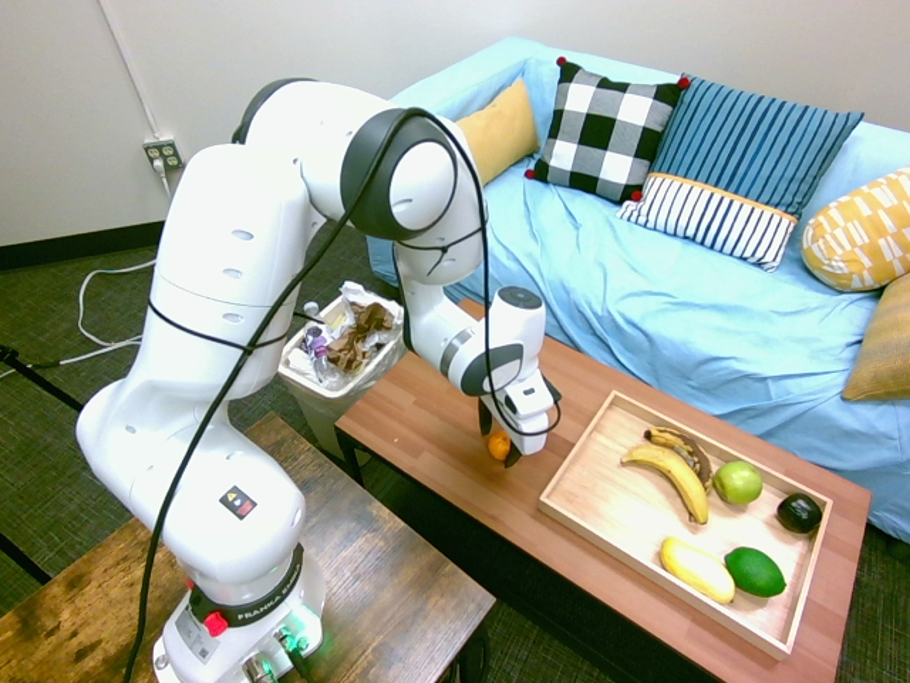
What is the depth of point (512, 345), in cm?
81.8
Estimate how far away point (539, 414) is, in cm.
91.0
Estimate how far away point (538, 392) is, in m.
0.91
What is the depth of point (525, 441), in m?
0.93
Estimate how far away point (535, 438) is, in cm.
92.0
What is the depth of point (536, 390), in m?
0.91
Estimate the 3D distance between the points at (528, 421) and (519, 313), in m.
0.19
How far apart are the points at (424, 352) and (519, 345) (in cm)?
14.1
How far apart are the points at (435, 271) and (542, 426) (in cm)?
39.5
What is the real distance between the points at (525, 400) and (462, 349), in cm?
15.2
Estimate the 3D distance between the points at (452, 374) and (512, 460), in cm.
28.0
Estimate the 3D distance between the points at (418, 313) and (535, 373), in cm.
22.9
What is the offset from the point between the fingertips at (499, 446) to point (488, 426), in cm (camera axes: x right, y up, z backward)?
-2.1, 3.5, -1.4
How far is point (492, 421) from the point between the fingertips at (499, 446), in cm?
4.7
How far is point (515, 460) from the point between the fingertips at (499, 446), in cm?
5.2
